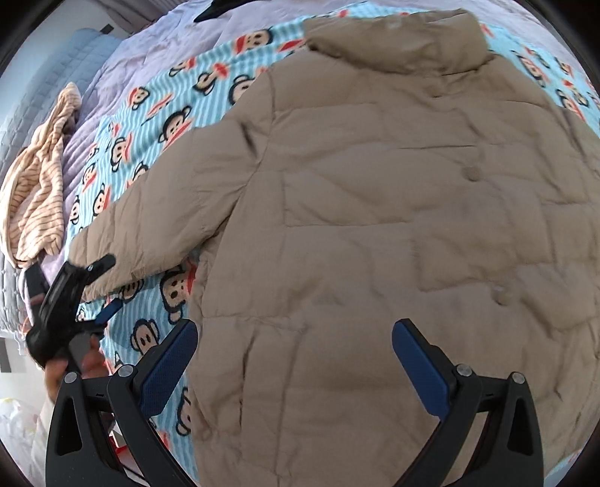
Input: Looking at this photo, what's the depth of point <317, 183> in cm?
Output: 18.4
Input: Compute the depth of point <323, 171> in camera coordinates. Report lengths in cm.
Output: 18.4
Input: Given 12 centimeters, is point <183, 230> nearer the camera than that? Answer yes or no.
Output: no
